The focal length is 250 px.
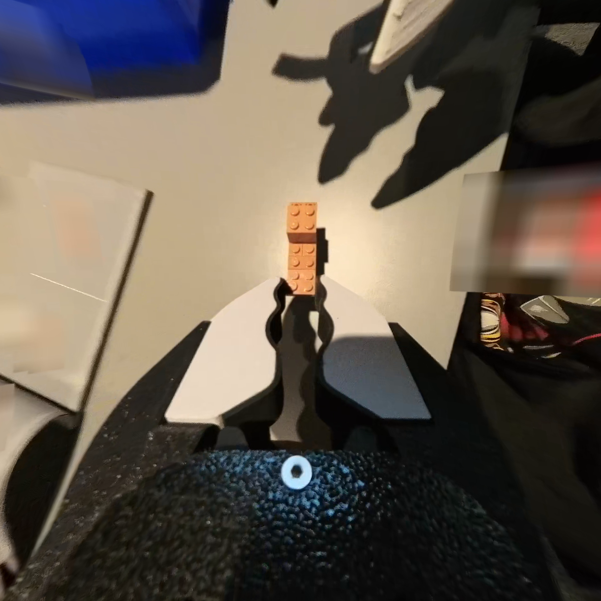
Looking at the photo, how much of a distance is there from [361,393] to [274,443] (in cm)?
12.8

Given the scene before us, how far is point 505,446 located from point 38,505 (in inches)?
14.55

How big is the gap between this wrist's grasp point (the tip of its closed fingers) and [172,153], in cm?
15.7

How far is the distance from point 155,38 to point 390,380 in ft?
0.907

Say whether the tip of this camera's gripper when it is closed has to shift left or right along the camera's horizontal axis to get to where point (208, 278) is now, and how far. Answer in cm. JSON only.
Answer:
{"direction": "left", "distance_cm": 6.8}

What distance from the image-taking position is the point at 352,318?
0.096 metres

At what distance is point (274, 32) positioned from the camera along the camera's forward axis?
7.48 inches

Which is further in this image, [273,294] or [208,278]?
[208,278]

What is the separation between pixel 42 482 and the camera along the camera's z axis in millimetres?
200

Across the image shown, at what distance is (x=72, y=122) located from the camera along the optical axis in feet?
0.726

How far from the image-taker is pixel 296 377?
0.559 feet

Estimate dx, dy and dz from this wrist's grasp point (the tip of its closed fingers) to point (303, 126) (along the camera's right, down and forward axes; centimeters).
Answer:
(0.3, -11.4, 3.8)

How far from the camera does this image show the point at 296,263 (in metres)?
0.139

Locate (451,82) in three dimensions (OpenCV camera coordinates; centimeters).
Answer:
(9.8, -14.1, 16.3)

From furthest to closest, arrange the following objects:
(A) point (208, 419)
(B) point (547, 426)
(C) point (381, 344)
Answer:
1. (B) point (547, 426)
2. (C) point (381, 344)
3. (A) point (208, 419)

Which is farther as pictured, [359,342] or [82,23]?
[82,23]

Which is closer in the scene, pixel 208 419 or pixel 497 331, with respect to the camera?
pixel 208 419

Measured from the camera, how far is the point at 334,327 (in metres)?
0.092

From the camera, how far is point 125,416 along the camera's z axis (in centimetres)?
6.2

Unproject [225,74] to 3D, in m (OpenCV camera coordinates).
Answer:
(-0.058, -0.175, 0.196)

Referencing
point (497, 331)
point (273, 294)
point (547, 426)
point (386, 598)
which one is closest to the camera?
point (386, 598)

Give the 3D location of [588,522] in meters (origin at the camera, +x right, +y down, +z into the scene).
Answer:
(0.189, 0.145, 0.165)

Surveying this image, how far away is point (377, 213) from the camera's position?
168 mm

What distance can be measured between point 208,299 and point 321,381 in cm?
13.8

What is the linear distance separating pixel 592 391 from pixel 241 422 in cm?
23.1

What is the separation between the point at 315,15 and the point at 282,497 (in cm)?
28.1

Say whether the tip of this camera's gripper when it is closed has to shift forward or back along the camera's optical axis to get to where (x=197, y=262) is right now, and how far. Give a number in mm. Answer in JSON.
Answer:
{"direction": "forward", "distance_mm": 47}
